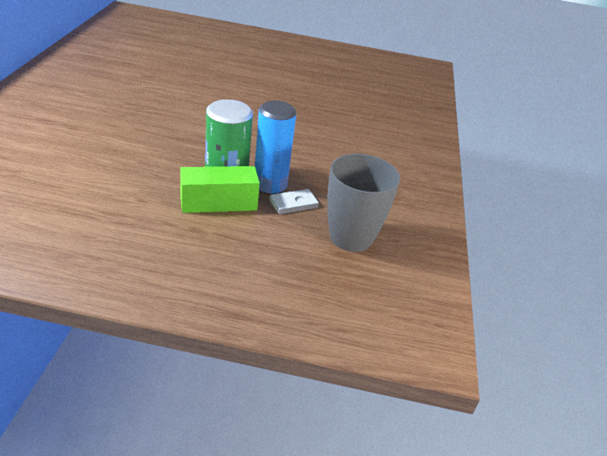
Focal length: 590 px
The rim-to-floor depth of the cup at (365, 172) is 11 cm.
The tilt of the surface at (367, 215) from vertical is 5 deg.
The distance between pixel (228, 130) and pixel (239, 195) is 9 cm.
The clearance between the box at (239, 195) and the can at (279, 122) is 1 cm.
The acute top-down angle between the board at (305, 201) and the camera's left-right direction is 24 deg.
